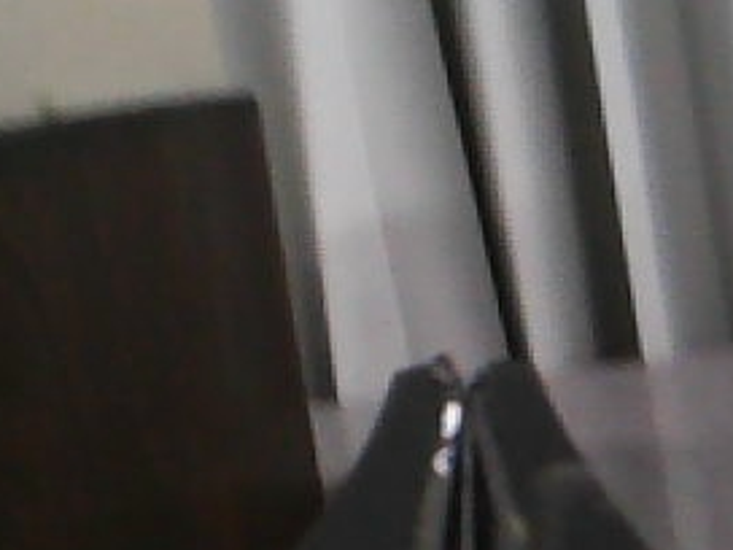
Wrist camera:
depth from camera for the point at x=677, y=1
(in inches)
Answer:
about 30.5 in
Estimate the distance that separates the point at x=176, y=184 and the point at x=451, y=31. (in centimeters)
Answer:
about 39.7 cm
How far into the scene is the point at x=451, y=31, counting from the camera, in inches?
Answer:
about 31.4 in
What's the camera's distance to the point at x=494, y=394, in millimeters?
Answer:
about 106 mm
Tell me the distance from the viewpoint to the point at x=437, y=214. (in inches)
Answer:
about 30.7 in
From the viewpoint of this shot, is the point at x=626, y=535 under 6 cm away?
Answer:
no
